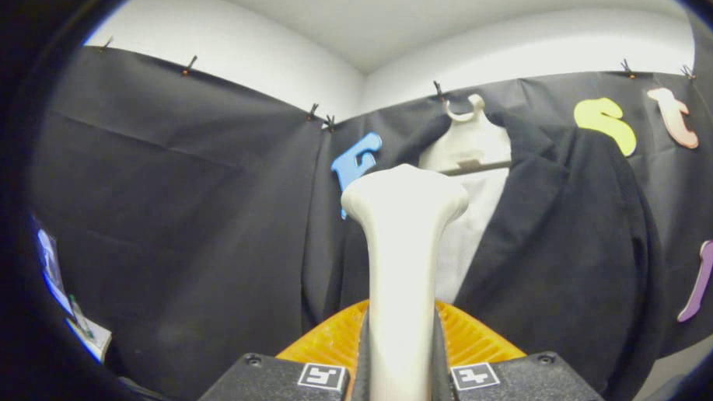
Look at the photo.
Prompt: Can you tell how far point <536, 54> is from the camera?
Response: The camera is 836 mm from point <536, 54>.

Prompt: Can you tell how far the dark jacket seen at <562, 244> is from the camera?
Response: The camera is 173 mm from the dark jacket seen at <562, 244>.

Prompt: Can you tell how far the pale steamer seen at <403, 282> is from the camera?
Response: The camera is 118 mm from the pale steamer seen at <403, 282>.

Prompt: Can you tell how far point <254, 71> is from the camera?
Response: The camera is 1255 mm from point <254, 71>.

